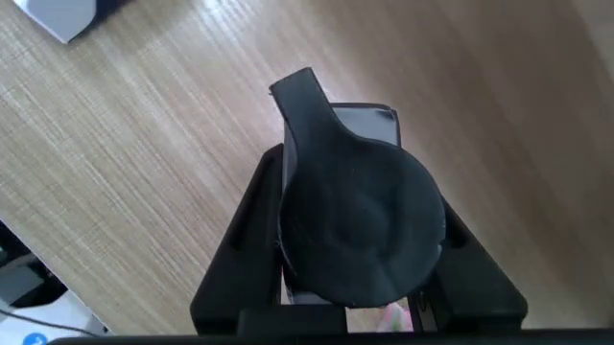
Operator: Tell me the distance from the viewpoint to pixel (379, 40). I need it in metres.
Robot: 0.262
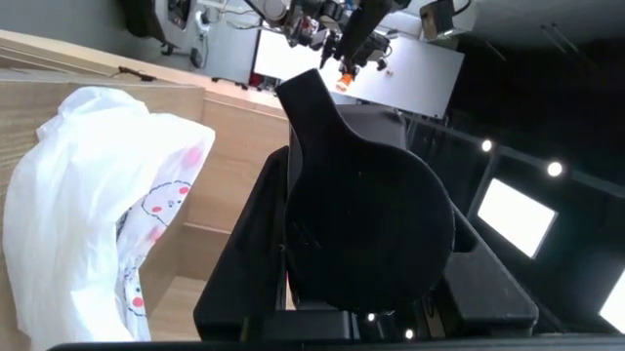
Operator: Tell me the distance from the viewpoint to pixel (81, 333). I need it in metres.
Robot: 0.256
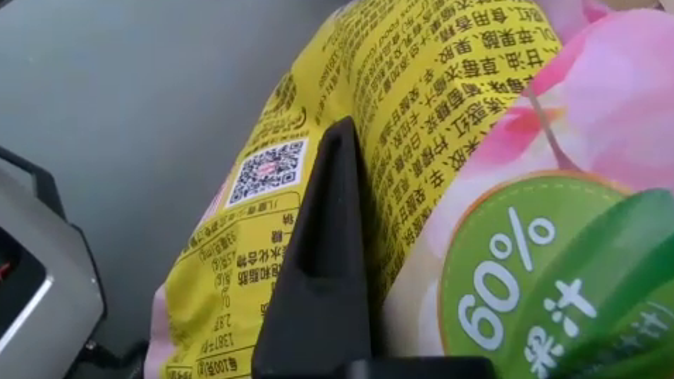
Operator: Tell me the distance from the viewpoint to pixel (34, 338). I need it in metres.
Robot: 0.662
